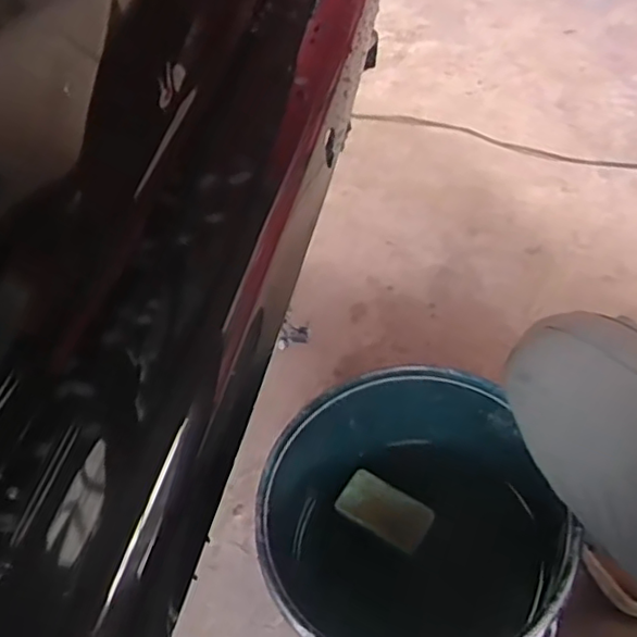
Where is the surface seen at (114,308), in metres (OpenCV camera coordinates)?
(-0.105, -0.005, 0.342)

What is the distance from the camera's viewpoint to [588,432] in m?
0.549

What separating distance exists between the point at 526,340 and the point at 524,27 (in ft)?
4.986

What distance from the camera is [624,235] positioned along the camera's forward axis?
4.111 feet

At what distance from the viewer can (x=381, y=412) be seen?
2.530 ft

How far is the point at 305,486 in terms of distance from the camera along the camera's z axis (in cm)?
79.5

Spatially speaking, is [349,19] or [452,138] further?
[452,138]

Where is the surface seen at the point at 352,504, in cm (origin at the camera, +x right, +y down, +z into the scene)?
(4.0, 22.0, 78.5)

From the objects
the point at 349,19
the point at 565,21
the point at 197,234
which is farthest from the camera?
the point at 565,21

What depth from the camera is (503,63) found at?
67.71 inches

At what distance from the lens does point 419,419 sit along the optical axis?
0.776 m

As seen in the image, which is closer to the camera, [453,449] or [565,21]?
[453,449]

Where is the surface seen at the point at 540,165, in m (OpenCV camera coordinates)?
(0.471, -0.324, 1.409)

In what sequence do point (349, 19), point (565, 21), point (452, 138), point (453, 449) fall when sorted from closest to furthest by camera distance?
point (349, 19), point (453, 449), point (452, 138), point (565, 21)

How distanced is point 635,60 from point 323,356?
1.148 meters

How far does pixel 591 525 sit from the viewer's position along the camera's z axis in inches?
22.72

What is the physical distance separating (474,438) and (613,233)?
0.674m

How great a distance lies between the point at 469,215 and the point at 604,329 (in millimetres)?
803

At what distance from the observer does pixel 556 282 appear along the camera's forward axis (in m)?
1.201

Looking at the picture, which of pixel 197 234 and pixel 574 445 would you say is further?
pixel 574 445

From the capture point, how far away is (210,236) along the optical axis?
38.0cm

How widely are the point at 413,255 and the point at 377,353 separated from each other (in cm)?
26.0

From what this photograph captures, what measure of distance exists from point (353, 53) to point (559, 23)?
5.130ft
